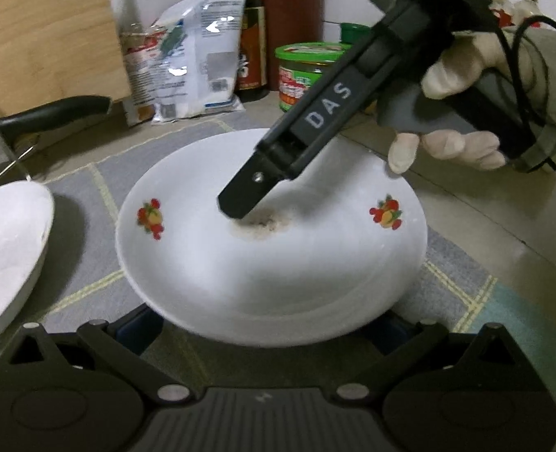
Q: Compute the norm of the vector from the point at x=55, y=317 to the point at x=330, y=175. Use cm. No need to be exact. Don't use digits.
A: twenty-one centimetres
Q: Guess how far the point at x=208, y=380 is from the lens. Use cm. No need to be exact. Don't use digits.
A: fourteen centimetres
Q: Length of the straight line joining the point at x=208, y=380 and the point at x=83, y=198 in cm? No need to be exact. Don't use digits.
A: twenty centimetres
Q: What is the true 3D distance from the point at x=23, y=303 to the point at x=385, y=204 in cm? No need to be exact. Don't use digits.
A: twenty-four centimetres
